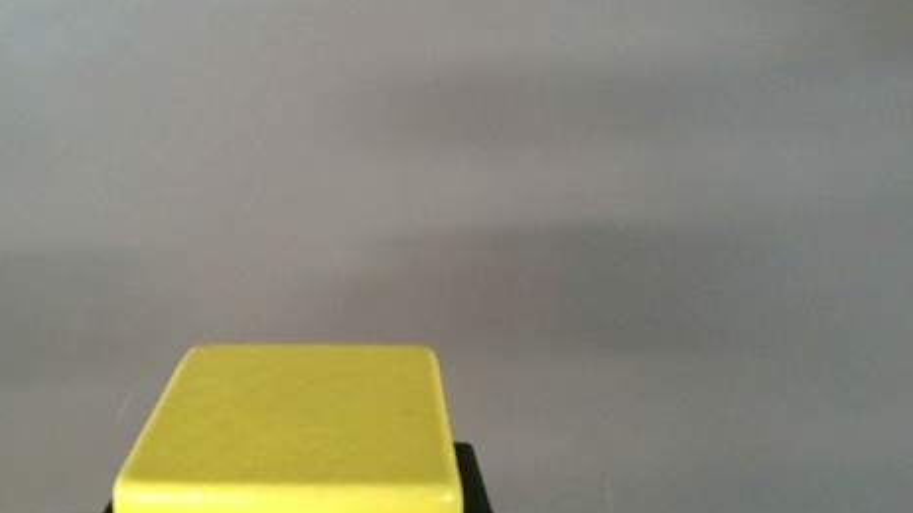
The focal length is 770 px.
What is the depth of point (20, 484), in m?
0.349
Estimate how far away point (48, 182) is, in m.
0.315
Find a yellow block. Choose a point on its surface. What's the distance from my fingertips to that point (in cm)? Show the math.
Where the fingertips would meet: at (315, 484), depth ~ 16.4 cm
Yellow block: at (288, 500), depth ~ 11.9 cm
Forward = object depth - fingertip depth = 11.9 - 16.4 = -4.5 cm
Right of the fingertips ~ -0.1 cm
Down from the fingertips ~ -1.4 cm
Distance = sqrt(forward**2 + right**2 + down**2) = sqrt((-4.5)**2 + (-0.1)**2 + (-1.4)**2) = 4.7 cm
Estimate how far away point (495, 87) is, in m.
0.306
